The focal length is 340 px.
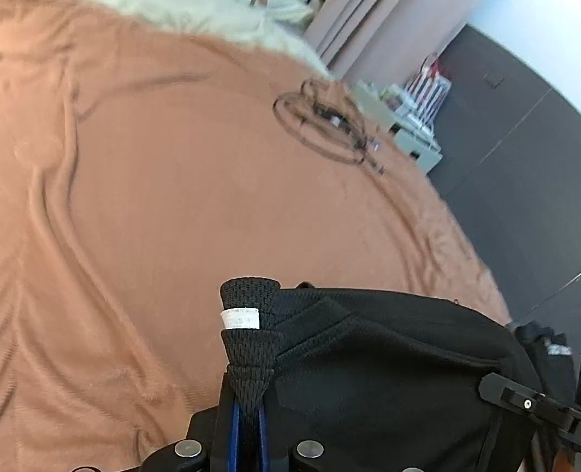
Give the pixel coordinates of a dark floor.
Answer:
[570,178]

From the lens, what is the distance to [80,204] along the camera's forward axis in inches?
9.45

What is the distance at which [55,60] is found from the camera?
0.358 m

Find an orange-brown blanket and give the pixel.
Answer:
(79,222)

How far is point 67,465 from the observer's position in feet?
0.389

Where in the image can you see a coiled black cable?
(325, 127)

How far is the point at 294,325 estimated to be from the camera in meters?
0.150

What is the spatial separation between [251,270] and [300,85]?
55.1cm

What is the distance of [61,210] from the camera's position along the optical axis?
0.224m

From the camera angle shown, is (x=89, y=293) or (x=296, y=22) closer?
(x=89, y=293)

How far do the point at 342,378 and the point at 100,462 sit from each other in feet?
0.472

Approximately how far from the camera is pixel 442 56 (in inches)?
60.82

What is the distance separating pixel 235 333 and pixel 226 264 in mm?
185

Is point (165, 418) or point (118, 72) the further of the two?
point (118, 72)

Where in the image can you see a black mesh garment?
(385, 370)

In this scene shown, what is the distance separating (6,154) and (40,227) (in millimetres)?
109

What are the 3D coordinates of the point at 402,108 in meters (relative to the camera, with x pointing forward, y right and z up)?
(1.366, 0.504, 0.573)

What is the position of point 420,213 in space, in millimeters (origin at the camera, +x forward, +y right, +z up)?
(629, 255, 50)

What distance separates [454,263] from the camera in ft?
1.905

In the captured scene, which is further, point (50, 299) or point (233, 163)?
point (233, 163)

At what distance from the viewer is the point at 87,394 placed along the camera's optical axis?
0.503ft

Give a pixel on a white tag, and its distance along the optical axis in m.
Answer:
(241, 319), 0.109 m
